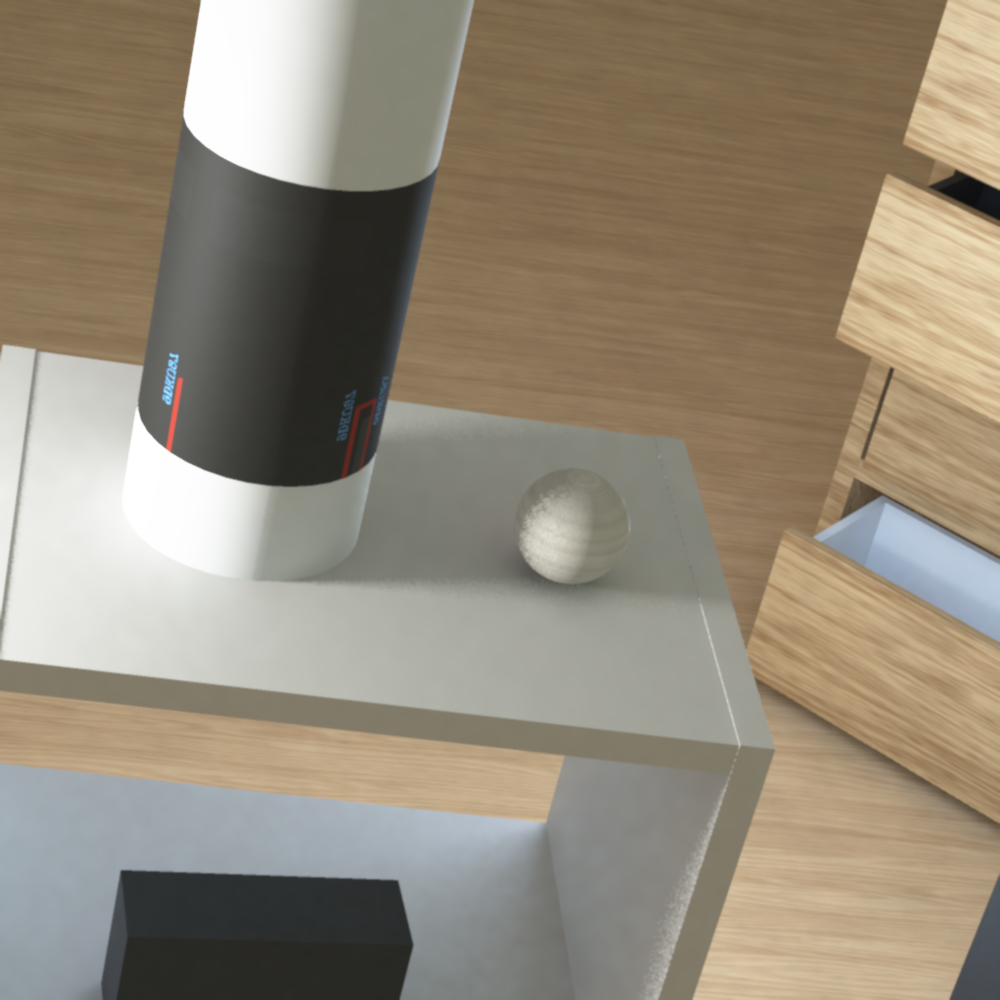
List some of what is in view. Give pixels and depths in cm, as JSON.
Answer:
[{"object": "ball", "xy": [572, 526], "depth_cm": 92.9}]

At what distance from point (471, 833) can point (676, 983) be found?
8.82 inches

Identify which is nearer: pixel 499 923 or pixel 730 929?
pixel 499 923

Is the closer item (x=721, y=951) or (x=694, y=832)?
(x=694, y=832)

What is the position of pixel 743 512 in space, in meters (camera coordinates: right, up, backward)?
(0.221, -0.011, -2.331)

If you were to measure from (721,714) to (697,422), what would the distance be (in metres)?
1.57

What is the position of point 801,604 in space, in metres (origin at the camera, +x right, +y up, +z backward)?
(0.237, -0.082, -2.017)

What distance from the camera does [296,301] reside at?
2.809ft

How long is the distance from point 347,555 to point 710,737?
0.497 feet

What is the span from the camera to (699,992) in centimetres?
175.4

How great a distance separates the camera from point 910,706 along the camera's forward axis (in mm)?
1982

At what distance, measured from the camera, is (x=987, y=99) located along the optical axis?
1782 millimetres

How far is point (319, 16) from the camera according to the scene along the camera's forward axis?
805 mm

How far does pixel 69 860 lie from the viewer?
3.548 ft

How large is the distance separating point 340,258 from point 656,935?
29.1cm

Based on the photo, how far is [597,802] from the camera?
1.08 metres

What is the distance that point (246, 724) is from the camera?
6.245 ft

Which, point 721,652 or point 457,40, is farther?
point 721,652
